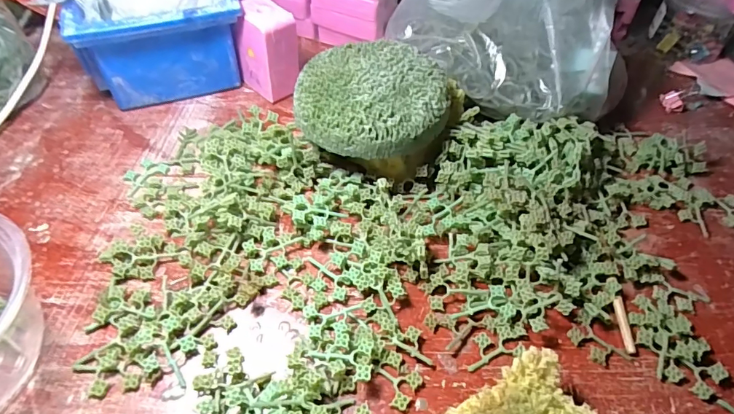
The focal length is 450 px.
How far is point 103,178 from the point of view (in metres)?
0.323

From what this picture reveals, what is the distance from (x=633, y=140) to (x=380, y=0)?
0.243 m

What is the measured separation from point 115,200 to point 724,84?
0.528 metres

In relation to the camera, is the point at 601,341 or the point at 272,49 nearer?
the point at 601,341

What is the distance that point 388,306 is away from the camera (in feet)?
0.856

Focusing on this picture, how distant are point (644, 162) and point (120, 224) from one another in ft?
1.249

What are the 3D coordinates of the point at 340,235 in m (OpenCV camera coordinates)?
(-0.017, 0.018, 0.286)

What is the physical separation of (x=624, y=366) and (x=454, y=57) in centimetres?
22.8

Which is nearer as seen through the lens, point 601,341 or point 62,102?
point 601,341

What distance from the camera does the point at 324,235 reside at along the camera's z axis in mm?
285

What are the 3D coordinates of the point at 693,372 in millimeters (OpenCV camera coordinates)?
(175, 89, 243)

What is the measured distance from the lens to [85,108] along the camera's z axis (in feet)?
1.215

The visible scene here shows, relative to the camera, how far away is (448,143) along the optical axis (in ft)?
1.024

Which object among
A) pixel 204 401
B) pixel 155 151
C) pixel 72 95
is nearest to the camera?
pixel 204 401

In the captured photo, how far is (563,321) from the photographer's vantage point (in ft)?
0.862

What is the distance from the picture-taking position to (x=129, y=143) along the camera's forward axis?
13.68 inches

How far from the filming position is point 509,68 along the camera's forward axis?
1.086 ft

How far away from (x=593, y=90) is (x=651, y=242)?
0.121m

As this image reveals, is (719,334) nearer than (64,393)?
No

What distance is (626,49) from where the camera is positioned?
1.535 ft

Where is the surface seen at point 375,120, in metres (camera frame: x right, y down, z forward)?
(0.005, -0.054, 0.281)

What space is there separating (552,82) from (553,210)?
0.362ft

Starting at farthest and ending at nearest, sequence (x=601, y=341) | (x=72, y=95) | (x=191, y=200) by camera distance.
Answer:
(x=72, y=95) > (x=191, y=200) > (x=601, y=341)
